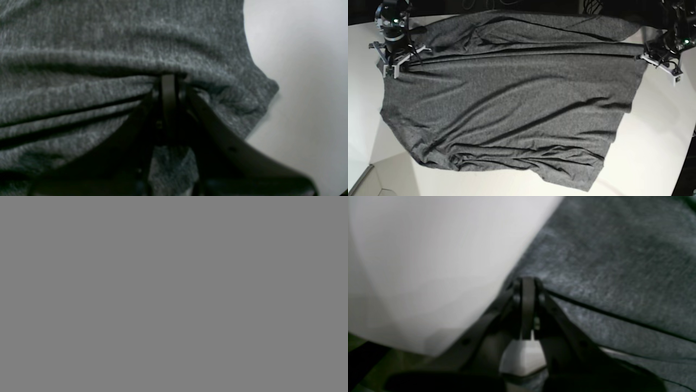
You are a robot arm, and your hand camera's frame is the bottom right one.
The camera is separated from the spot at pixel (685, 372) by 151mm.
The distance from the camera to the t-shirt at (620, 264) is 121mm.
The photo places the spot at pixel (684, 306) at a depth of 135mm.
The distance between the lens and the spot at pixel (553, 212) is 107mm.
The estimated depth of the spot at pixel (485, 346) from the camera is 65mm.
Of the spot at pixel (673, 373) and the spot at pixel (558, 297), the camera is farther from the spot at pixel (673, 373).
